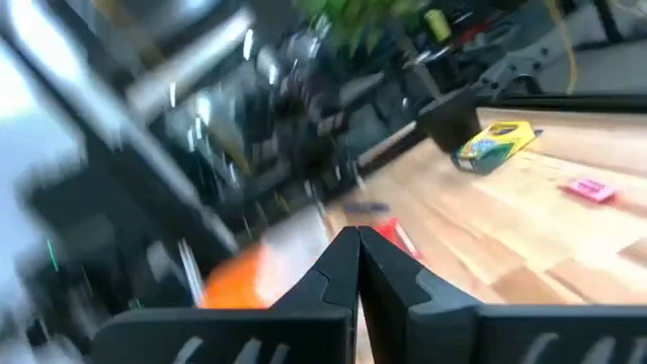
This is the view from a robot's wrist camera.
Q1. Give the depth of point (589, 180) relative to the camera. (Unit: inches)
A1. 14 inches

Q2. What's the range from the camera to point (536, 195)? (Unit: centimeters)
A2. 38 centimeters

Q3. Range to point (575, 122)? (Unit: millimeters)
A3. 457 millimeters

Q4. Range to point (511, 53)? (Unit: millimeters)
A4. 3348 millimeters

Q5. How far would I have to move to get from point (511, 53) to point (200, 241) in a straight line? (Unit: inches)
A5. 146 inches

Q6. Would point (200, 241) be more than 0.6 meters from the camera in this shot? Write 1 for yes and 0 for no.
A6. 1

